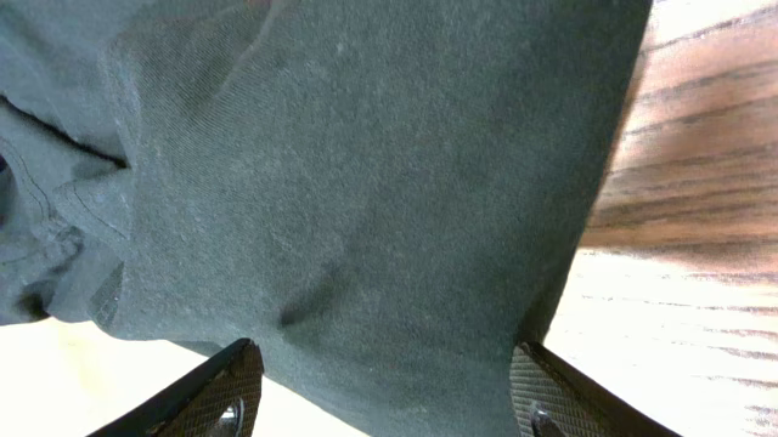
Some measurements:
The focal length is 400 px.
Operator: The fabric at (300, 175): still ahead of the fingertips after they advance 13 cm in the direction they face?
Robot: Nope.
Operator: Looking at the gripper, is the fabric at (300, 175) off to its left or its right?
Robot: Left.
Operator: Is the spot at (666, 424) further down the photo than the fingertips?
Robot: Yep.
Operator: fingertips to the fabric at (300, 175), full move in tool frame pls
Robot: Left by 2.9 cm, up by 2.8 cm, forward by 5.7 cm.
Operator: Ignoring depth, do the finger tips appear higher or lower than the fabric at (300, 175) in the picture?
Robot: Lower.
